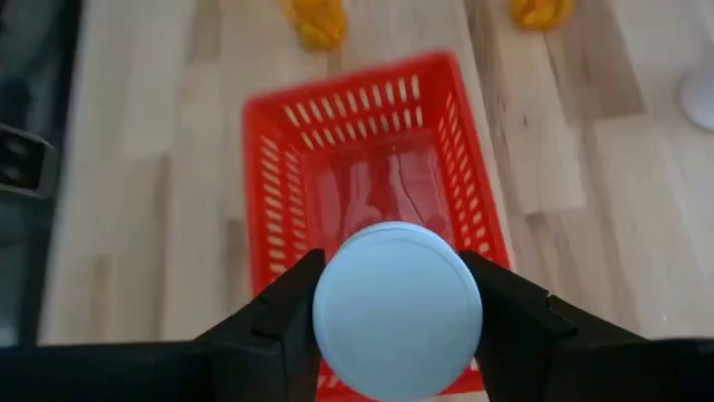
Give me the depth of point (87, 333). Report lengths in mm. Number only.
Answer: 238
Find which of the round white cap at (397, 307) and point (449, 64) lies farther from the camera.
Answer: point (449, 64)
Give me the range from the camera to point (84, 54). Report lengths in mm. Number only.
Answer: 301
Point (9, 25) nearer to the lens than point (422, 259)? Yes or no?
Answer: no
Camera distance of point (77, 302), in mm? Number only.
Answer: 245
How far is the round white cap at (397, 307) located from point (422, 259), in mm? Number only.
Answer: 11
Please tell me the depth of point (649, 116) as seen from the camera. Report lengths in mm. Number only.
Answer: 205
